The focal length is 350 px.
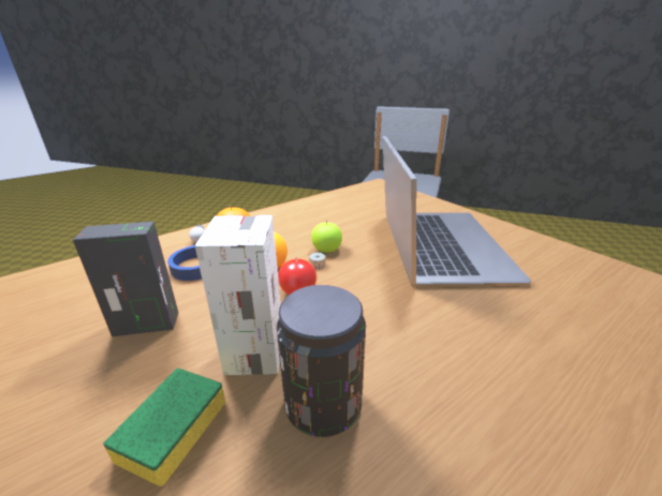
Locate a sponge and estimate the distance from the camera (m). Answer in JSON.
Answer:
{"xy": [165, 425], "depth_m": 0.347}

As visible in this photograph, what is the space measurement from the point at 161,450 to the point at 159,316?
0.22m

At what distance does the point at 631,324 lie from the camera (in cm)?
52.0

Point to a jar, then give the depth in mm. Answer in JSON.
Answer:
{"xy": [322, 358], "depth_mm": 310}

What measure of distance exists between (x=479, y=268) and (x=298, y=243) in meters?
0.36

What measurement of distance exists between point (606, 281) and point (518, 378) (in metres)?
0.33

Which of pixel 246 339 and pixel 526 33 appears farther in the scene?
pixel 526 33

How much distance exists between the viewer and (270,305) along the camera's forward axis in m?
0.40

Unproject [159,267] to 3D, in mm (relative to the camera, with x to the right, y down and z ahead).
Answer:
(-235, 27, 479)

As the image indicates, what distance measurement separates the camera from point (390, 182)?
0.73 meters

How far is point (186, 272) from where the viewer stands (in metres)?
0.62

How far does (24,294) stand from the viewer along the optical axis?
0.60 metres

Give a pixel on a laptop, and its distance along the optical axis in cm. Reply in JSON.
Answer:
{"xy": [441, 239], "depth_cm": 73.5}

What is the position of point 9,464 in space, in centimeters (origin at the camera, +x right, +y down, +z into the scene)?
(-31.8, 21.4, 34.7)

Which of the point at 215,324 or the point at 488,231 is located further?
the point at 488,231

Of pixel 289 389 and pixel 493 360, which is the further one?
pixel 493 360

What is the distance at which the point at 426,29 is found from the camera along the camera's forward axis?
8.098 ft

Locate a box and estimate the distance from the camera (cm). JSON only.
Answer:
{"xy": [128, 276], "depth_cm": 46.4}

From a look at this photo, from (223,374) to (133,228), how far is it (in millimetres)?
221

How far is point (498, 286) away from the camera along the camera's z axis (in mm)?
602

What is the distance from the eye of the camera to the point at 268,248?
38.8 cm
